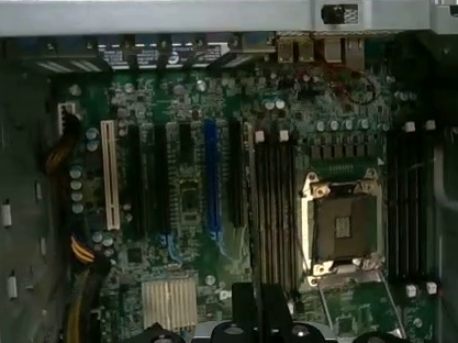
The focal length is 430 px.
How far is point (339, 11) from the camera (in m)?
0.22
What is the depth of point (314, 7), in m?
0.21
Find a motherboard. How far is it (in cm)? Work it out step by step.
Position in the image: (212, 179)
Edge pixels: (65, 203), (421, 195)
Apparent span = √((421 − 65)² + (203 − 195)²) = 356 px
Physical span ≈ 31.3 cm
Distance = focal length × physical span ÷ apparent span = 430 × 31.3 ÷ 356 = 37.8 cm
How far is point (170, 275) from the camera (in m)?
0.36
